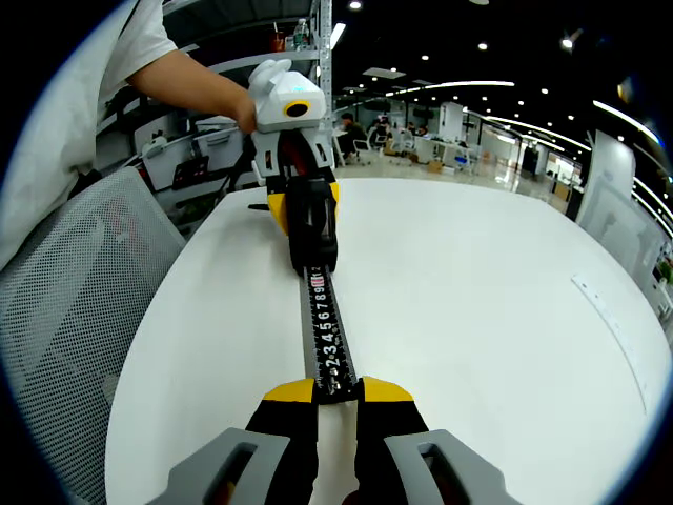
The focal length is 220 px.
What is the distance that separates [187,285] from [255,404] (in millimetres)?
170

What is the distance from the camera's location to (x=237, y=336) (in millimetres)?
164

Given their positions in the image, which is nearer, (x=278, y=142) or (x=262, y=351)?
(x=262, y=351)

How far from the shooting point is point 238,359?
0.146m

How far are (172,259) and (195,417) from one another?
250 millimetres

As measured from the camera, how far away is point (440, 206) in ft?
1.341

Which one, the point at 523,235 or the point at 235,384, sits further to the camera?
the point at 523,235

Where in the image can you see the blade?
(324, 335)

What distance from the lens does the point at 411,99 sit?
4388mm

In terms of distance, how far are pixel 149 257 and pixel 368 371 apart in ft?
0.993

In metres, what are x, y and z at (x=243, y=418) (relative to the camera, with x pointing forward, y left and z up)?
(0.107, 0.061, -0.096)

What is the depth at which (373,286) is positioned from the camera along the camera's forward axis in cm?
21.8

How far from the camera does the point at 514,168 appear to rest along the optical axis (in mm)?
3746

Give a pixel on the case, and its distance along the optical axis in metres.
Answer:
(313, 225), 0.206 metres

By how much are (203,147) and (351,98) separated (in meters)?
5.166

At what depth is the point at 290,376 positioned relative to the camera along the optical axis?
13.9 cm

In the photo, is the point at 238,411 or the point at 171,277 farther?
the point at 171,277

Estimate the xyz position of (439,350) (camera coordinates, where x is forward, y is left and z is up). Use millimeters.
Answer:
(151, -76, -65)

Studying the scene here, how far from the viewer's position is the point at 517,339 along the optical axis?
0.146m
